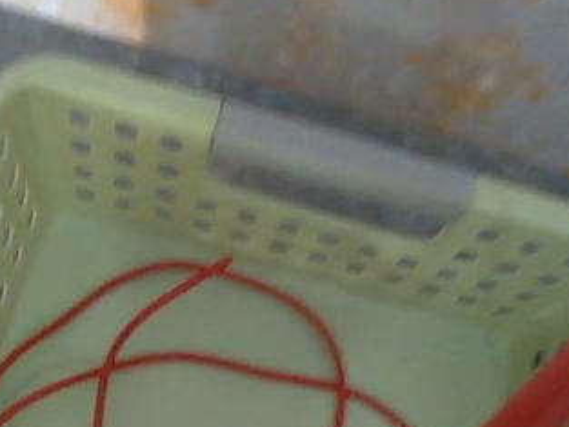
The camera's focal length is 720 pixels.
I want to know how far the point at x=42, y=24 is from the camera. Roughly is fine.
About 31 cm.

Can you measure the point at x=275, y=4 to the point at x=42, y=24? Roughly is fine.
About 10 cm.

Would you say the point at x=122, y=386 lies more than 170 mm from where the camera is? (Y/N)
Y.

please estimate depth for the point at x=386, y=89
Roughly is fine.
About 32 cm.

